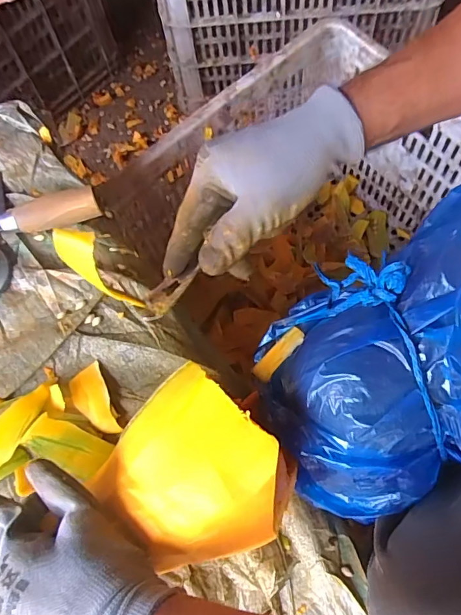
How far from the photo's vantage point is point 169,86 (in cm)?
109.3

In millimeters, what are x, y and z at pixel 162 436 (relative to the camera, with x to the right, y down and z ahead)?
(-46, 92, 314)

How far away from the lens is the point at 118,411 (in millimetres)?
441

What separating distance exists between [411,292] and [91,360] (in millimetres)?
315

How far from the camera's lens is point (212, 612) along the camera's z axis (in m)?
0.248

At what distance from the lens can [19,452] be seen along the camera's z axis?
435 millimetres

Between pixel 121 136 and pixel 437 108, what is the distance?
2.715 feet

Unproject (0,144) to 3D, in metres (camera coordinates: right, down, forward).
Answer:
(-0.250, -0.172, 0.574)

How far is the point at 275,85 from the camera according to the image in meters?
0.727

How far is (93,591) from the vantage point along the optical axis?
0.269 m

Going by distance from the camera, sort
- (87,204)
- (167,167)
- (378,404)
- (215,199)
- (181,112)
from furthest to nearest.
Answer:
(181,112)
(167,167)
(87,204)
(215,199)
(378,404)

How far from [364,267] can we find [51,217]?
0.335 metres

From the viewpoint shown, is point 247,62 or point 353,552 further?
point 247,62

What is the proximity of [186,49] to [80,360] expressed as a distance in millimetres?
694

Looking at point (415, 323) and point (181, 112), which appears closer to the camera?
point (415, 323)

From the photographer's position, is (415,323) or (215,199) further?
(215,199)

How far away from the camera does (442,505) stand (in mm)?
302

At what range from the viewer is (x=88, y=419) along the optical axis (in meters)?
0.444

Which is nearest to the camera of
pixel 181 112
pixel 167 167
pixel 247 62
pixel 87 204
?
pixel 87 204

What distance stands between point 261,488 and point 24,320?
319 millimetres

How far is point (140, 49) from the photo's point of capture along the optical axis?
3.766 feet

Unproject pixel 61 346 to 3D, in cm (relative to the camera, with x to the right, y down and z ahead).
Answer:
(-16.2, 4.4, 46.8)

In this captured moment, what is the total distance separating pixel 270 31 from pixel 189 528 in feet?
2.911
